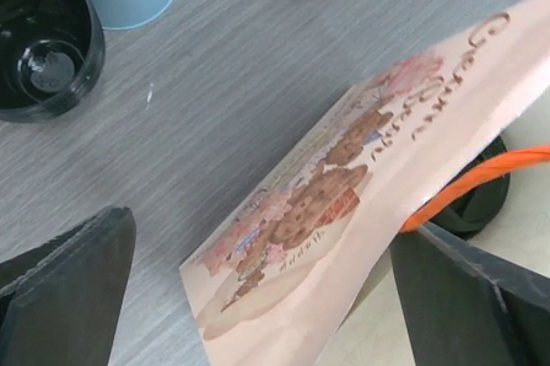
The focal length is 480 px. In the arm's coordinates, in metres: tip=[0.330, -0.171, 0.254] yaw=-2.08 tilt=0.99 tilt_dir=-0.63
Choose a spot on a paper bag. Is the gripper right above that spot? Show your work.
Paper bag: pixel (279, 273)
Spot straight below the gripper: (209, 212)
Gap right in the image ≈ 0.016 m
Gap up in the image ≈ -0.023 m
Image right, in the arm's axes = (cos(yaw), sin(yaw)) = (cos(-2.08), sin(-2.08)) = (-0.487, -0.873)
Image up, in the arm's axes = (-sin(yaw), cos(yaw)) = (0.873, -0.487)
Move = gap right × image right + gap up × image up = 0.016 × (-0.487, -0.873) + (-0.023) × (0.873, -0.487) = (-0.028, -0.003) m
Goal = tip + move = (0.330, -0.171) + (-0.028, -0.003) = (0.302, -0.174) m
Distance to move = √((-0.028)² + (-0.003)²) = 0.028 m
Lined up (within 0.02 m)? 0.028 ≥ 0.02, so no
